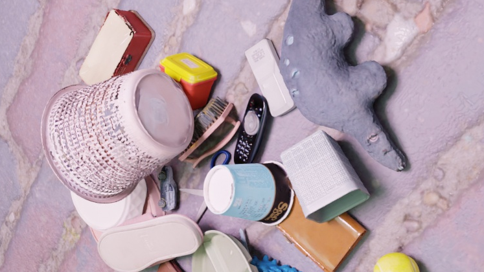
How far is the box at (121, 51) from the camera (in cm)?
116.9
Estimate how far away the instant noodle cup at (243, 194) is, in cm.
97.5
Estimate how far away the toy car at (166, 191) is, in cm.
115.5
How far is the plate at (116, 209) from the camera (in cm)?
122.3
